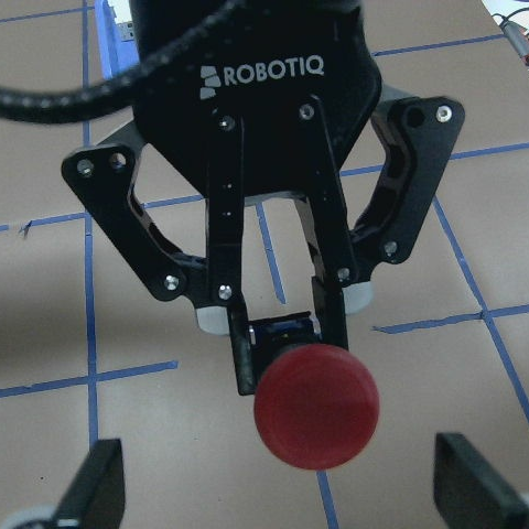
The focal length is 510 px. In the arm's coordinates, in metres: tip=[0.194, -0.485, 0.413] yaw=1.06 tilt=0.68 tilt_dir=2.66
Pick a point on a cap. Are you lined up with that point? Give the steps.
Cap: pixel (315, 406)
Where the gripper would land if lowered straight down: (275, 453)
Error right in the image ≈ 0.013 m
Error up in the image ≈ 0.012 m
Image right, in the arm's axes = (cos(yaw), sin(yaw)) = (cos(1.06), sin(1.06)) = (0.489, 0.872)
Image up, in the arm's axes = (-sin(yaw), cos(yaw)) = (-0.872, 0.489)
Move = error right * image right + error up * image up = 0.013 * (0.489, 0.872) + 0.012 * (-0.872, 0.489) = (-0.004, 0.017) m
Goal = tip + move = (0.194, -0.485) + (-0.004, 0.017) = (0.190, -0.468) m
Length of the move = sqrt((-0.004)^2 + 0.017^2) = 0.017 m
Lined up (within 0.02 m)? 0.017 < 0.02, so yes
